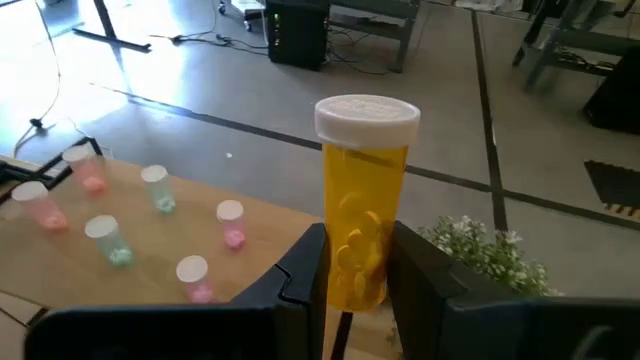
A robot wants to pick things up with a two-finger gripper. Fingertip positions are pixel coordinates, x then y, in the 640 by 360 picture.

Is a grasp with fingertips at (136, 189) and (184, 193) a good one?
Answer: Yes

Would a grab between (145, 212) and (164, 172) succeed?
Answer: Yes

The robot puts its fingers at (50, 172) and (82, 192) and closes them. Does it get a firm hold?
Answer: No

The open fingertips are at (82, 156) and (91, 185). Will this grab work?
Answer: Yes

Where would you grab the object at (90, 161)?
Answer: [[57, 180], [113, 170]]

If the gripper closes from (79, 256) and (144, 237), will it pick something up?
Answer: Yes

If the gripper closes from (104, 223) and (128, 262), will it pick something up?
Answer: Yes

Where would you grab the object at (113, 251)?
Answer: [[86, 256], [135, 231]]

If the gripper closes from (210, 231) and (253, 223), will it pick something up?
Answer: Yes

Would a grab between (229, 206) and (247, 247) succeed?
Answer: Yes

